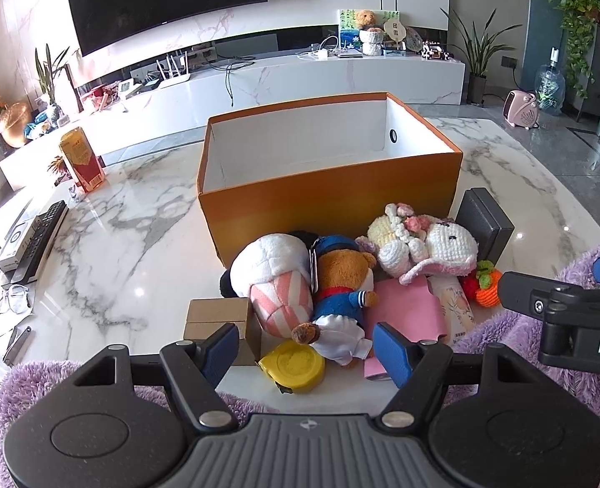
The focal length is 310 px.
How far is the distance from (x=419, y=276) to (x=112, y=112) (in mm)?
1991

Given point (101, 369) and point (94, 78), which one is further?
point (94, 78)

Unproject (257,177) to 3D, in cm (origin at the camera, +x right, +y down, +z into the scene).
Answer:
(-7.1, -11.2, 50.8)

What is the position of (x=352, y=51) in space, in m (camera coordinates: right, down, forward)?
(0.321, -1.206, 1.648)

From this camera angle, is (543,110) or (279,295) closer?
(279,295)

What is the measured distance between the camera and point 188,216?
46.2 centimetres

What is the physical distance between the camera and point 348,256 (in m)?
0.293

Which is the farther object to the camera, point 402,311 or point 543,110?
point 543,110

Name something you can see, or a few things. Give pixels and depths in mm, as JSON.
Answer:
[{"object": "empty orange box", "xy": [328, 193], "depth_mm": 321}, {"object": "red-and-yellow carton", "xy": [81, 159], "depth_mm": 521}]

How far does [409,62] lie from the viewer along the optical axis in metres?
1.568

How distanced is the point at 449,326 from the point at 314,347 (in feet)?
0.447

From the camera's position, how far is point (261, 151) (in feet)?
1.634

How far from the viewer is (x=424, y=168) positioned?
12.60 inches

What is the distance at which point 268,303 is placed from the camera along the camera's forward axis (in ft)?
0.871

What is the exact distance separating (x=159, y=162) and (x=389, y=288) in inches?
21.35

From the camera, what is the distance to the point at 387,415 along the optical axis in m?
0.060

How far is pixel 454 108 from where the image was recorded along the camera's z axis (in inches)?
67.84

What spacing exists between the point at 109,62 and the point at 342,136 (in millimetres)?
1983
